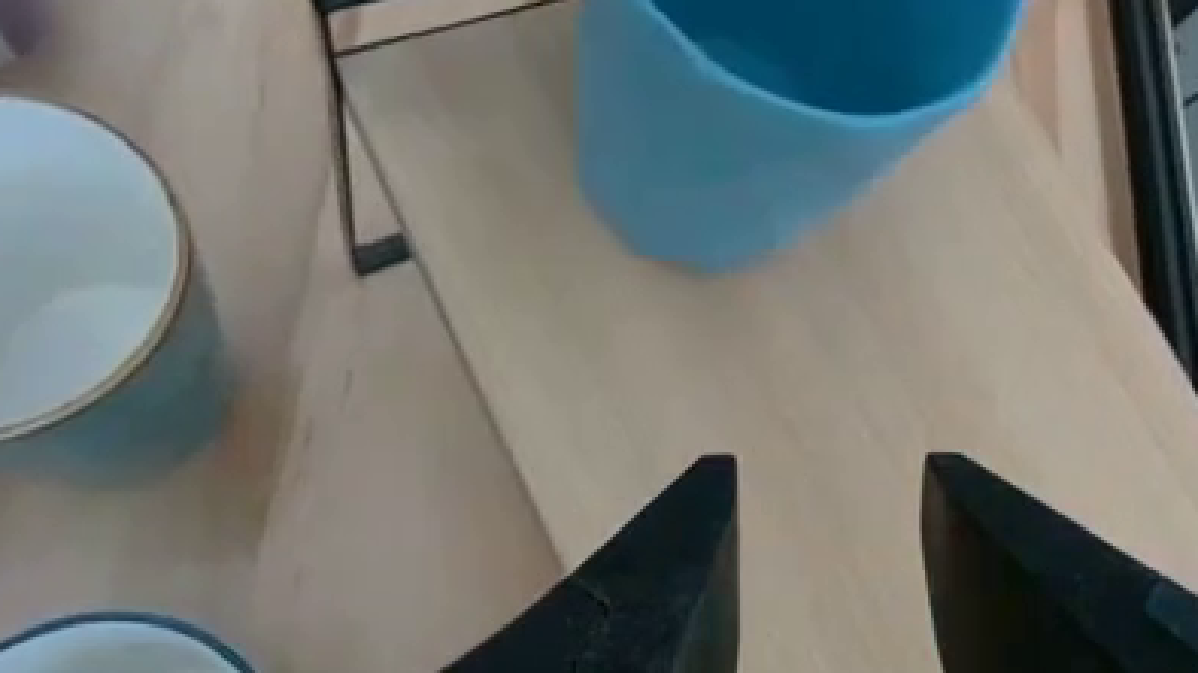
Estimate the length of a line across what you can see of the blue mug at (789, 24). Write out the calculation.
Real size ≈ 9.0 cm
Opposite edges: (583, 9), (1012, 42)
Apparent size = √((1012 - 583)² + (42 - 9)²) = 430 px
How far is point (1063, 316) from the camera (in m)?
0.301
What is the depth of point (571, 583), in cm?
7.4
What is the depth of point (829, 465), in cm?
26.6
